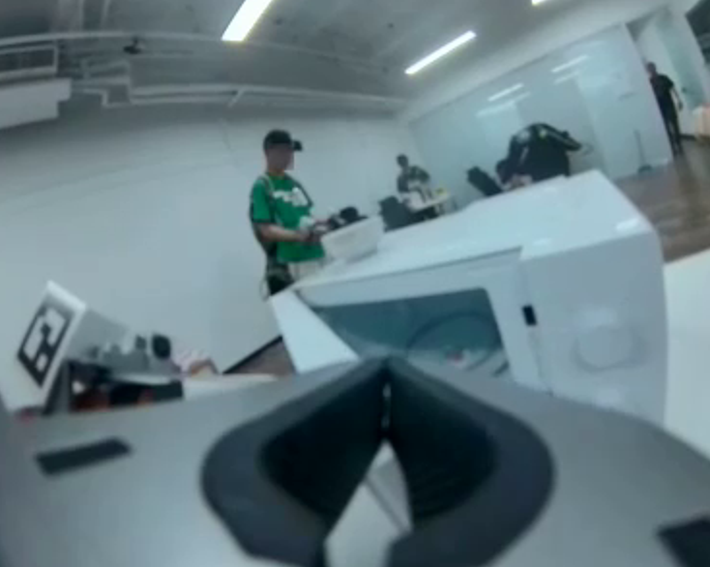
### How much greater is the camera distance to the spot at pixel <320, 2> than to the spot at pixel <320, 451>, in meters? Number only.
2.58

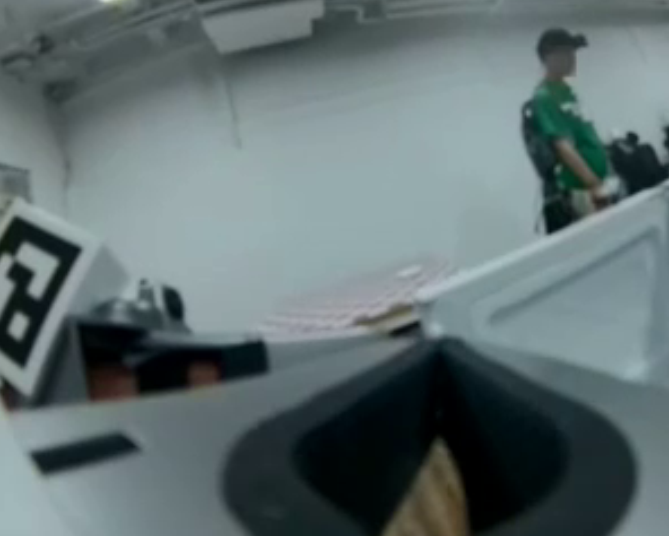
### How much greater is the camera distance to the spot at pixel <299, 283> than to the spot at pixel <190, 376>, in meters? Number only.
3.01

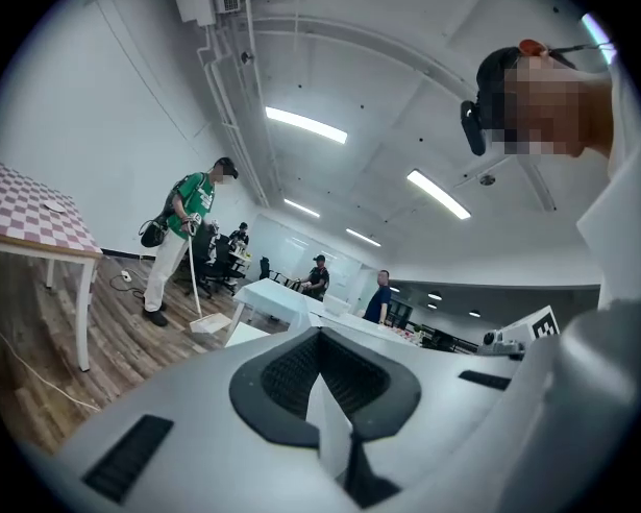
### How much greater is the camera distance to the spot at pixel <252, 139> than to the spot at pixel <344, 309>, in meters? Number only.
2.60

